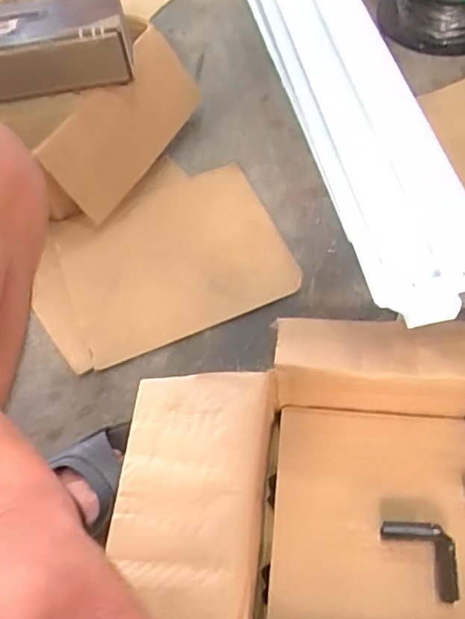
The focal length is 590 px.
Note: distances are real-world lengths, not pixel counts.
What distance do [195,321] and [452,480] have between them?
1.161ft

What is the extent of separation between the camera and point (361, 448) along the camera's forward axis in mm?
636

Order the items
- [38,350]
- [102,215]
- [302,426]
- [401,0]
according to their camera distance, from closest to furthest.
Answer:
[302,426] → [38,350] → [102,215] → [401,0]

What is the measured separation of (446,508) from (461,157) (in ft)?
1.782

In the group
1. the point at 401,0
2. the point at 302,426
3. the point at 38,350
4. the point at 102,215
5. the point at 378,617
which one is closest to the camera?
the point at 378,617

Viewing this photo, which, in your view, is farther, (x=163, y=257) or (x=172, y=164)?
(x=172, y=164)

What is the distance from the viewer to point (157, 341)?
0.751m

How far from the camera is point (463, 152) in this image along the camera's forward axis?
0.892 metres

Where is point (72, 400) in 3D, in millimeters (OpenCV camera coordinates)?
(-198, 112, 731)

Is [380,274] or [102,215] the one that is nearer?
[380,274]

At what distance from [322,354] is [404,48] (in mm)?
758

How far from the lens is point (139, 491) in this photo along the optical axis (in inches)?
21.28

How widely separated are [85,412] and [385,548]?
14.64 inches

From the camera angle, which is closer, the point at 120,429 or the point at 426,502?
the point at 426,502

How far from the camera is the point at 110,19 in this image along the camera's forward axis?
78.3 centimetres

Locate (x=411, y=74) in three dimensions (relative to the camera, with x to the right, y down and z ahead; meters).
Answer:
(0.342, -0.448, 1.108)

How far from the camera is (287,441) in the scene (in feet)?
2.075

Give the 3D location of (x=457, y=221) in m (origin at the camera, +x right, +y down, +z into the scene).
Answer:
(0.218, -0.086, 0.565)

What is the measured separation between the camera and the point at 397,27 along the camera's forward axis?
1.103m

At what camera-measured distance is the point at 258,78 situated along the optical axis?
102.5cm

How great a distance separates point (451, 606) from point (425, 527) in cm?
7.2

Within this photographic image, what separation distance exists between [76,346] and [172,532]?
33.0 centimetres

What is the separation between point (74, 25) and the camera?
78.1 centimetres
